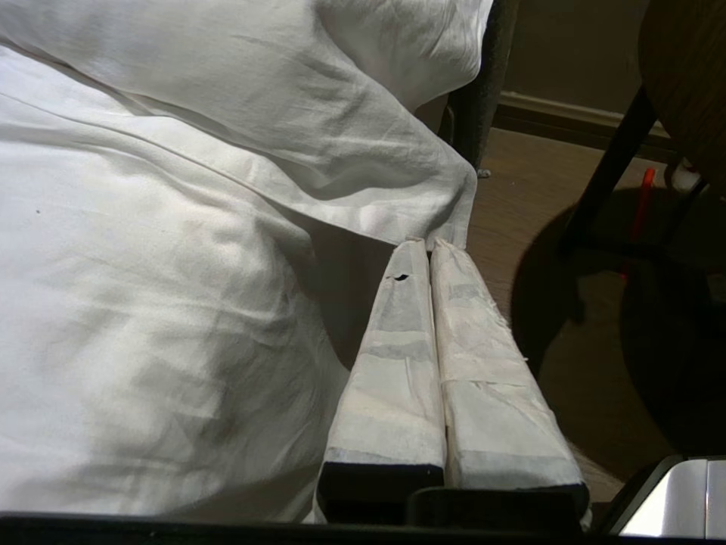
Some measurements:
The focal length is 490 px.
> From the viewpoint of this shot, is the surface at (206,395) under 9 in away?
yes
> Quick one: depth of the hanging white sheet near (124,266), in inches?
Roughly 7.0 in from the viewpoint.
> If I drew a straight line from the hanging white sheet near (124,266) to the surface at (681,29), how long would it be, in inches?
Straight line: 14.5 in.
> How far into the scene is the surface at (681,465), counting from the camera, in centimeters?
I'd estimate 41.2 cm.
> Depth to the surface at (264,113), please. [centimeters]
It's roughly 19.2 cm from the lens.
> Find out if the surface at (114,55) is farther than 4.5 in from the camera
yes
